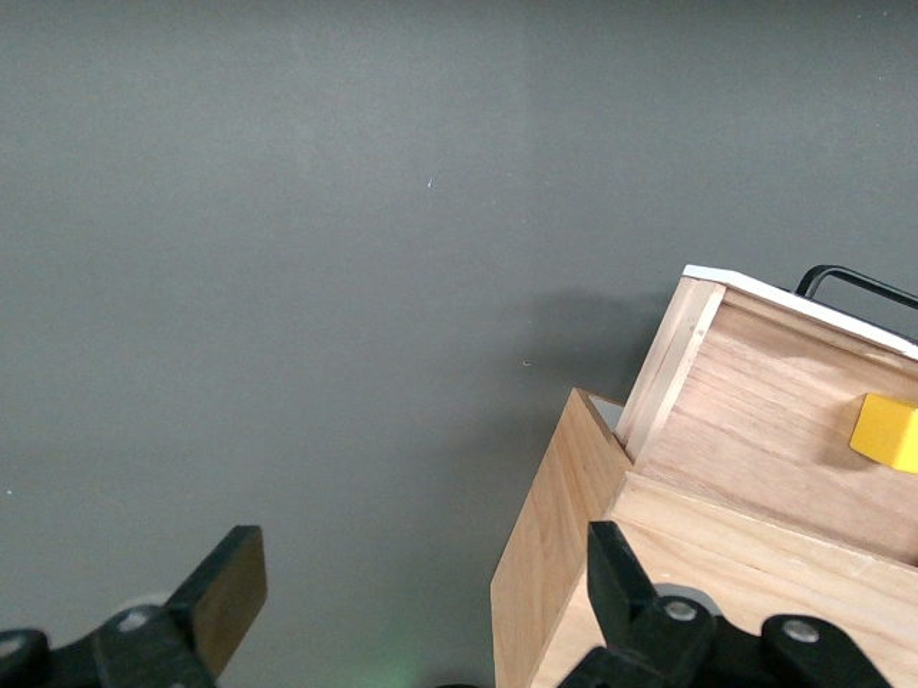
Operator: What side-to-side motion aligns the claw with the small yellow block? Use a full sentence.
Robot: The left/right gap between the gripper fingers and the small yellow block measures 0.332 m right.
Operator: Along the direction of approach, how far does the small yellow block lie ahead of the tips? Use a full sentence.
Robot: In the pointing direction, the distance still to close between the jaws and the small yellow block is 0.257 m.
